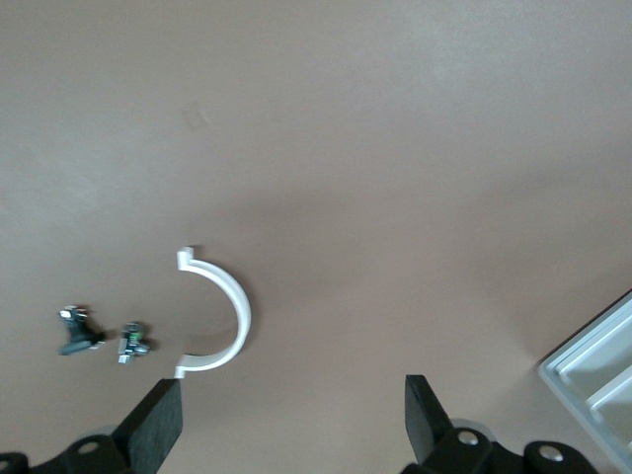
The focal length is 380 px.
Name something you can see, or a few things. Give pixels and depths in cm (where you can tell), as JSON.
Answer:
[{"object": "white half ring", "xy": [244, 314]}, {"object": "button", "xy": [132, 341], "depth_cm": 53.6}]

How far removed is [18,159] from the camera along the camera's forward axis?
482 mm

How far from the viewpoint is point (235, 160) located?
46.9cm

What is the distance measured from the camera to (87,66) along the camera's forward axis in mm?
445

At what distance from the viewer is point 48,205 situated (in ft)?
1.636

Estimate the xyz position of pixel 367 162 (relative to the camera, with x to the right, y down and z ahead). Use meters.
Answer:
(0.059, -0.095, 0.462)

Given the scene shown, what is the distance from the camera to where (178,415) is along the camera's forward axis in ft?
0.499

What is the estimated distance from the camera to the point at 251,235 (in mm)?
497

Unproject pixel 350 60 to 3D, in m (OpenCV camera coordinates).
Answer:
(0.035, -0.204, 0.429)

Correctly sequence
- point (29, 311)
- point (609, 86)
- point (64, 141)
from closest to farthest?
point (609, 86) → point (64, 141) → point (29, 311)

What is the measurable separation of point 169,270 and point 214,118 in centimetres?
21.1

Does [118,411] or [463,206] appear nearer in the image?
[463,206]

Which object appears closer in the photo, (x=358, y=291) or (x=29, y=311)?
(x=358, y=291)

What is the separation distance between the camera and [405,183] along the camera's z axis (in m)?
0.467

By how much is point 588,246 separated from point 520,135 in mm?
170

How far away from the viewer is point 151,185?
48.3cm

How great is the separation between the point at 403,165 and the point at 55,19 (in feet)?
1.420

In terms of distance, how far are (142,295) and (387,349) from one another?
350 mm
